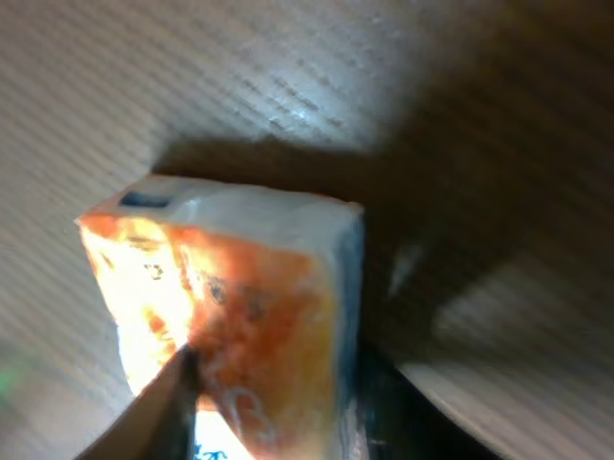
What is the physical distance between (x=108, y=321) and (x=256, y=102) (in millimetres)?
91

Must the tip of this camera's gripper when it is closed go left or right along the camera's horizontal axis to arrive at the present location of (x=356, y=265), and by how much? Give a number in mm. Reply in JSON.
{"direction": "right", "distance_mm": 19}

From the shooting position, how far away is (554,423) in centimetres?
9.6

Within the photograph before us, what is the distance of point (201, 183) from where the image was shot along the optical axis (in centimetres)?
9.0

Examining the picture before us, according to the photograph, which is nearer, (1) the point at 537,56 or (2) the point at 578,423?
(1) the point at 537,56

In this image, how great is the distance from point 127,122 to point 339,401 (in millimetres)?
77

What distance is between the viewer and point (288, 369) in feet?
0.254

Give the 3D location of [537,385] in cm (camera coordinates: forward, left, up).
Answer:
(9.3, -4.9, -3.3)

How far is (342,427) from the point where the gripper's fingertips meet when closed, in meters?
0.020

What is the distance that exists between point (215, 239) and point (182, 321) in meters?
0.021

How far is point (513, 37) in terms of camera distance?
0.218 feet

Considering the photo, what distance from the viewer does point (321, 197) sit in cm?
8.6

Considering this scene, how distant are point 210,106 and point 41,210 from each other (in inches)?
2.70

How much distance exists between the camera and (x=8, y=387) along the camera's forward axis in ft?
0.572

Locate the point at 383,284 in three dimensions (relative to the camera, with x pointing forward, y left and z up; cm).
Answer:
(9.3, -1.6, -1.2)

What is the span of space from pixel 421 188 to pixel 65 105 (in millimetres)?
85

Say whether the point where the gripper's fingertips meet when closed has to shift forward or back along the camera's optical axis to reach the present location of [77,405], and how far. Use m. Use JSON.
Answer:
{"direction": "forward", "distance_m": 0.067}

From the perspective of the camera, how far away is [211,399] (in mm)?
87

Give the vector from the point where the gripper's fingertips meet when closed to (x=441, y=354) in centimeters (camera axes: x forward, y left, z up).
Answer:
(0.2, -4.0, 0.6)

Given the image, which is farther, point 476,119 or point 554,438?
point 554,438

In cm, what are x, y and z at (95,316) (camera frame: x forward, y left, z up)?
(13.0, 7.0, -2.8)

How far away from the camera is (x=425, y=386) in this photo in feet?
0.336

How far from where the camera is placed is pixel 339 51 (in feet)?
0.243
